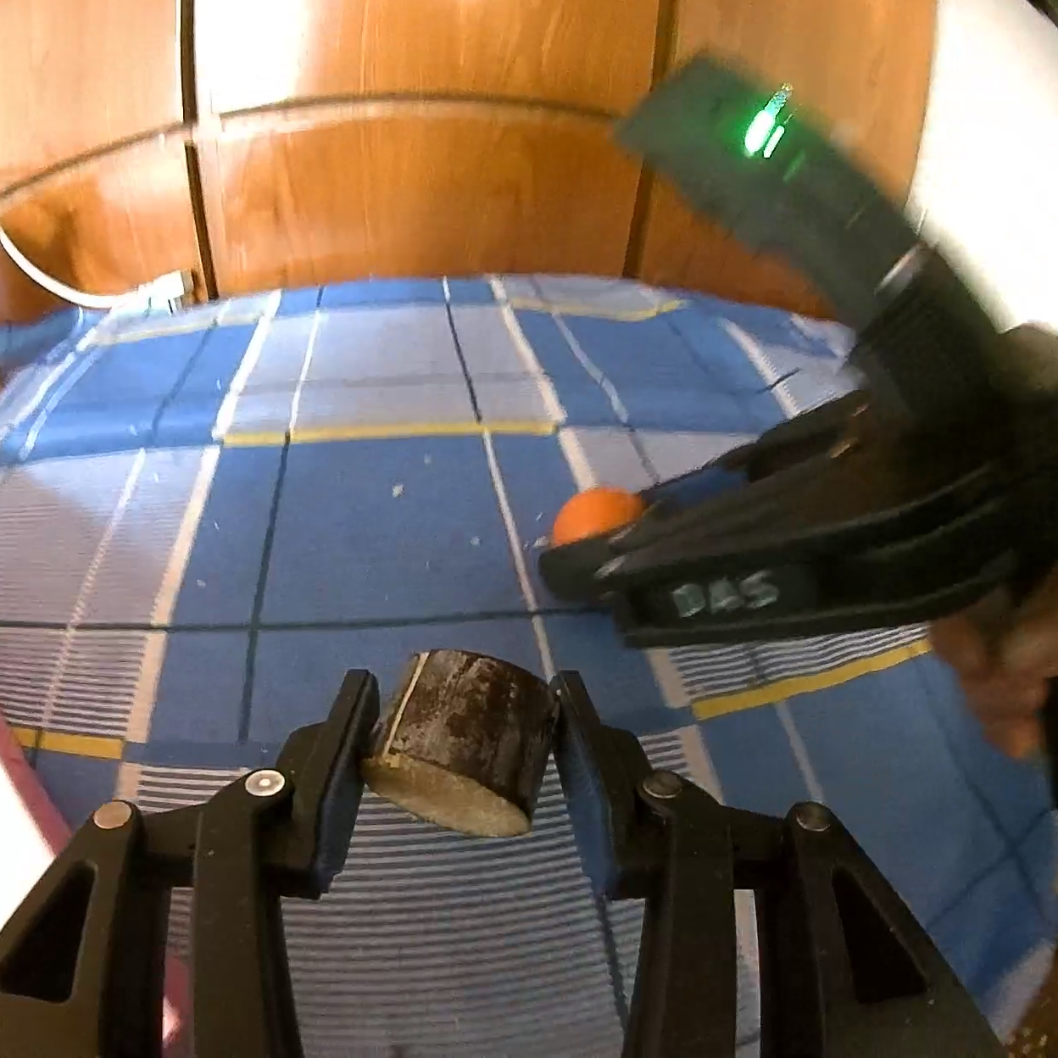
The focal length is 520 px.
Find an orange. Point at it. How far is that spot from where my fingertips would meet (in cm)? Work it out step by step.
Where the fingertips would meet: at (459, 682), depth ≈ 13.1 cm
Orange: at (597, 512), depth ≈ 16.9 cm
Ahead = object depth - fingertip depth = 16.9 - 13.1 = 3.8 cm
Right of the fingertips ≈ 4.6 cm
Down from the fingertips ≈ -4.6 cm
Distance = √(ahead² + right² + down²) = √(3.8² + 4.6² + (-4.6)²) = 7.5 cm
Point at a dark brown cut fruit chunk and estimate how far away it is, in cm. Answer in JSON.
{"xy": [465, 749], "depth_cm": 8.4}
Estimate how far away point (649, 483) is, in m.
0.229
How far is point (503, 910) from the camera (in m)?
0.109
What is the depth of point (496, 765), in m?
0.084
